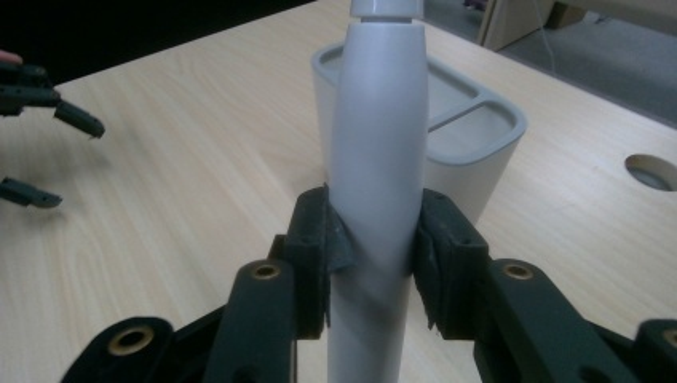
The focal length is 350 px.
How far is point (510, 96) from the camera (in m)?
0.412
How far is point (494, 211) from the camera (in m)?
0.301
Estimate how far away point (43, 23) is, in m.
0.510
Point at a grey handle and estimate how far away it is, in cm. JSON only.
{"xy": [379, 152], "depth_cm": 7.9}
